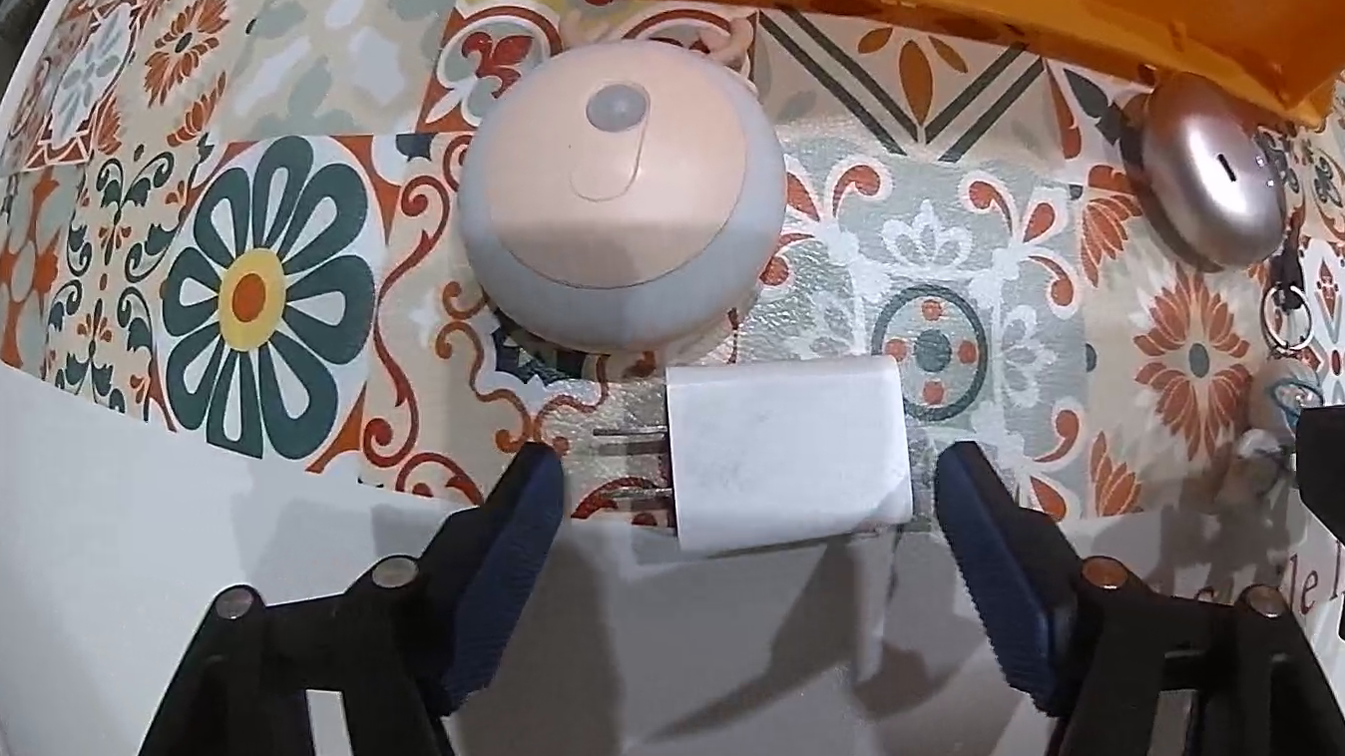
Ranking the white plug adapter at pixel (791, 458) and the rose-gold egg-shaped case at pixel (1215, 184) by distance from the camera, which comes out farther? rose-gold egg-shaped case
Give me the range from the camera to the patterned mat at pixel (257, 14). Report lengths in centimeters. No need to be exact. 16
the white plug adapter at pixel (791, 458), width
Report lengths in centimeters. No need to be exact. 5
